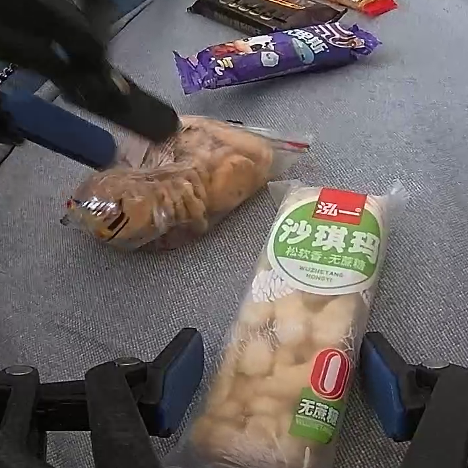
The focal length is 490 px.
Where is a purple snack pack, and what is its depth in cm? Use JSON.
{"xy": [275, 57], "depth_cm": 25.5}
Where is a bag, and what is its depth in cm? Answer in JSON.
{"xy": [181, 186], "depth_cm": 20.0}
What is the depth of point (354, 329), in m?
0.128
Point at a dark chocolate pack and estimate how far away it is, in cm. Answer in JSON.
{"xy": [261, 8], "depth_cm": 31.4}
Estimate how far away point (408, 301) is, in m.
0.180
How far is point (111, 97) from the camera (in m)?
0.157
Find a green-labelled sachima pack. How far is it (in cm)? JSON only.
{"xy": [301, 318], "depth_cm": 12.9}
